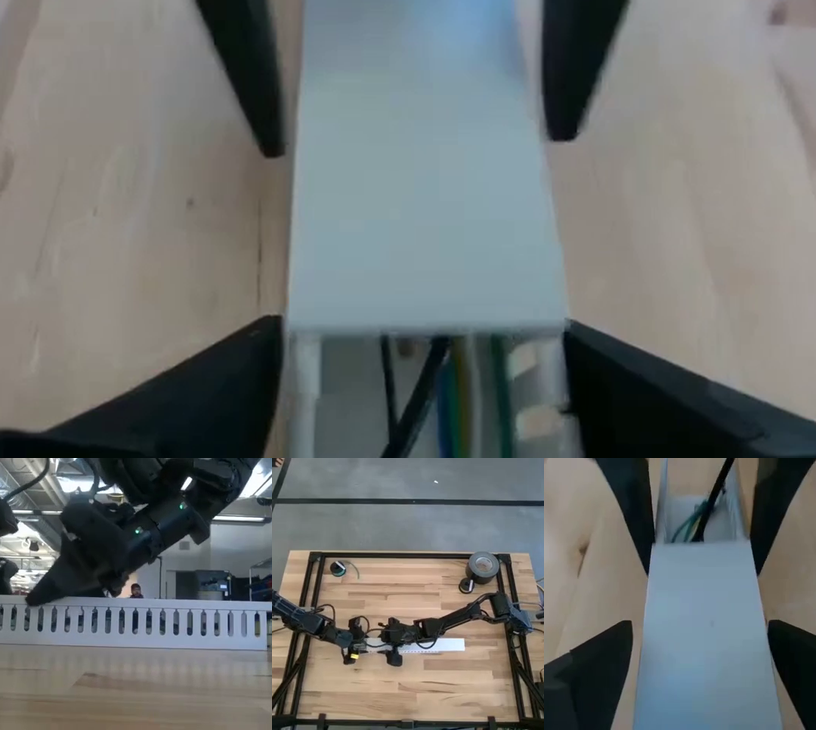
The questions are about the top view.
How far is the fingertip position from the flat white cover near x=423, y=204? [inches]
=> 1.2 in
